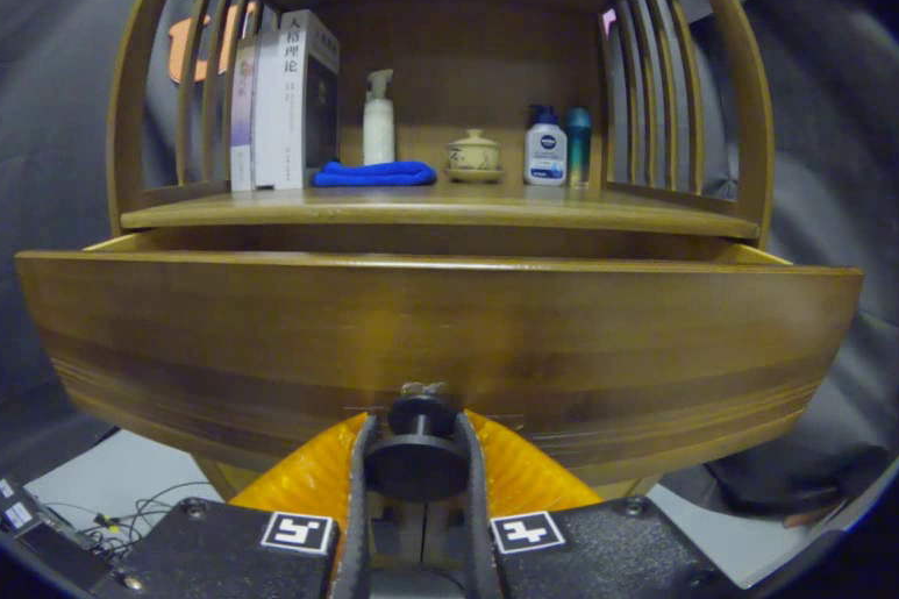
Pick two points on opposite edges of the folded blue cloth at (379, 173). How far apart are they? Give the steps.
Real size ≈ 14.7 cm
Endpoints: (313, 175), (436, 173)
Apparent size = √((436 - 313)² + (175 - 173)²) = 123 px
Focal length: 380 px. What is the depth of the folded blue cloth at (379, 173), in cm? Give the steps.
Distance from the camera = focal length · real size / apparent size = 380 · 14.7 / 123 = 45.4 cm
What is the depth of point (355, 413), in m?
0.145
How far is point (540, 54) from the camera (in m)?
0.483
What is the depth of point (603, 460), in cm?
15.3
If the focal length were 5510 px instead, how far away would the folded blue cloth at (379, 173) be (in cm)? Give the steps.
Distance from the camera = focal length · real size / apparent size = 5510 · 14.7 / 123 = 658.5 cm
